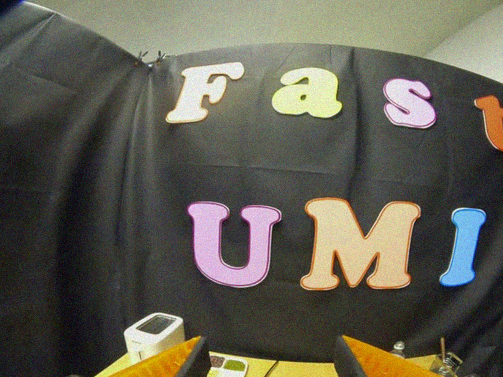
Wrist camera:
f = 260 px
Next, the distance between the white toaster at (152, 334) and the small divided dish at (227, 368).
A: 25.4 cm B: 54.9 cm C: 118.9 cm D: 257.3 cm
A
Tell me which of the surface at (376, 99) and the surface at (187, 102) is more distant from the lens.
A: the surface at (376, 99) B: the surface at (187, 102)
B
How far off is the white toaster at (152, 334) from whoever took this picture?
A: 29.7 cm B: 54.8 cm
B
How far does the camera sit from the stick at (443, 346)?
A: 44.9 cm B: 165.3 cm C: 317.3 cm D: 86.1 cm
A
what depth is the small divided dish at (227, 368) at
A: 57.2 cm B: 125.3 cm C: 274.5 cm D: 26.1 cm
A
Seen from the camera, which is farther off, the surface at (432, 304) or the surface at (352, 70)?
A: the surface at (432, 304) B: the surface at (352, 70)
B
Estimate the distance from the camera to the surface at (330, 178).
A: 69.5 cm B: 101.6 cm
A
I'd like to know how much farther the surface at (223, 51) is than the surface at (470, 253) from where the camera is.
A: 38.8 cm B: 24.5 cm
A
